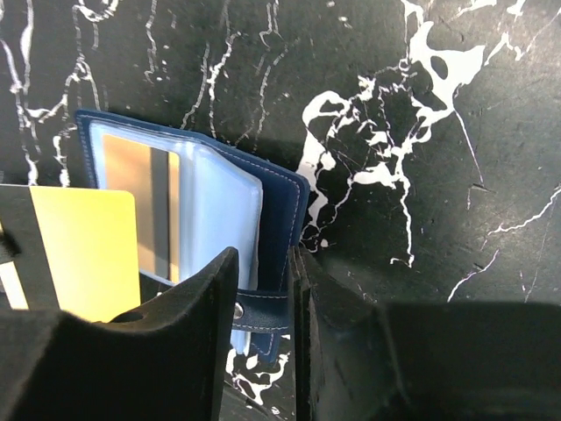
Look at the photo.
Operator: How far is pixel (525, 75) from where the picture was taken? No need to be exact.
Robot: It's about 12 cm away.
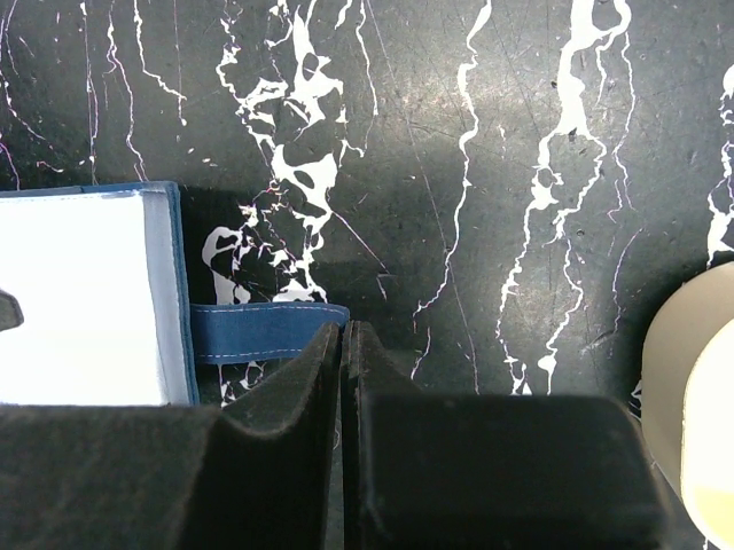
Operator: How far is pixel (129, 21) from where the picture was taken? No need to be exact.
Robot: It's about 18 cm away.
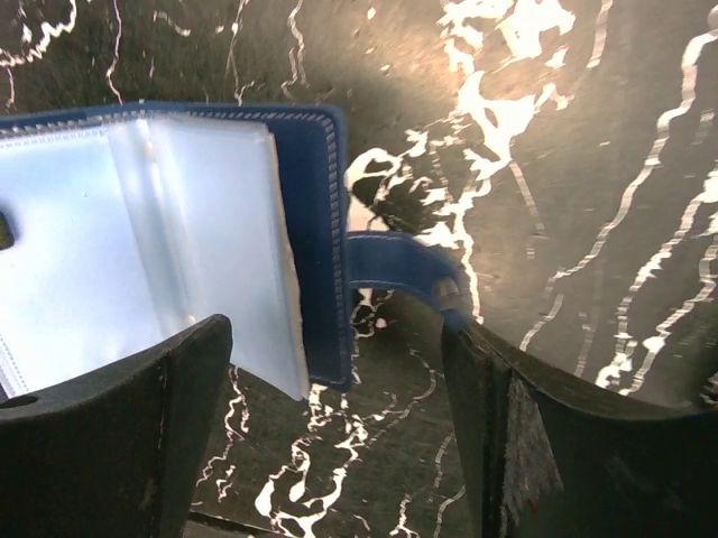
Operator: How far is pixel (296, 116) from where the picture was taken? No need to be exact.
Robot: It's about 12 cm away.
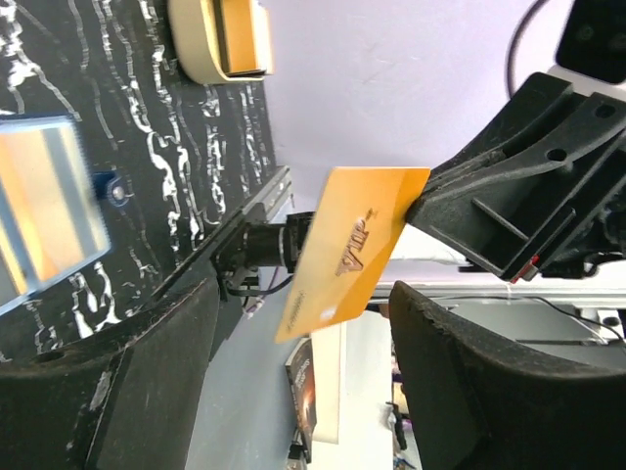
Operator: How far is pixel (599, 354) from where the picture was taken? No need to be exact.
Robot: It's about 73 cm away.
